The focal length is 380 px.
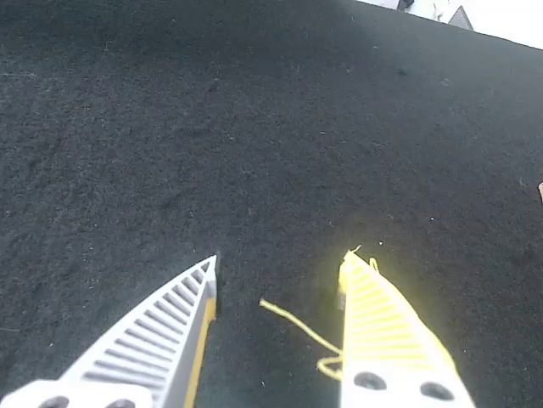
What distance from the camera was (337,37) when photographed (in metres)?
0.346

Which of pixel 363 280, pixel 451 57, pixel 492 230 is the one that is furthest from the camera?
pixel 451 57

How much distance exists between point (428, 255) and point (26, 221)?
0.227m

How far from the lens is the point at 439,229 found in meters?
0.249

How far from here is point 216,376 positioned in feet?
0.581

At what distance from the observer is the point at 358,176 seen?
0.261 m

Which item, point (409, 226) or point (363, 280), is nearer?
point (363, 280)

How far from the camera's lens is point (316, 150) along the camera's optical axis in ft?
0.874

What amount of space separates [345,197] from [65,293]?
0.167 m

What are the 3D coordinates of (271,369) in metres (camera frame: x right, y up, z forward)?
(0.005, -0.080, 0.183)

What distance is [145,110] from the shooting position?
257 millimetres

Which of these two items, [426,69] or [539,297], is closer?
[539,297]

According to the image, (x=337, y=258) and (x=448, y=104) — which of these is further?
(x=448, y=104)

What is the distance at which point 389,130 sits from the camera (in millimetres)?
292

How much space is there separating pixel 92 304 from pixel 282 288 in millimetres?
94

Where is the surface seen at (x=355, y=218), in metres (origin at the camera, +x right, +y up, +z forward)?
(0.059, -0.012, 0.241)

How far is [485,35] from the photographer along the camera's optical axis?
0.397 meters

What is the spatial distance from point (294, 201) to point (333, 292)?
6.0cm

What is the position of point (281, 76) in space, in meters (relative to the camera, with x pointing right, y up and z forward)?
(0.015, 0.097, 0.304)

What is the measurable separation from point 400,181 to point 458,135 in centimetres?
7.9

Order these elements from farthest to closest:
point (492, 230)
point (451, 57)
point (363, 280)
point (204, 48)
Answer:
1. point (451, 57)
2. point (204, 48)
3. point (492, 230)
4. point (363, 280)

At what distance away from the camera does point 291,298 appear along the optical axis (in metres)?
0.204

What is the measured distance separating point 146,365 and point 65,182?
0.168m
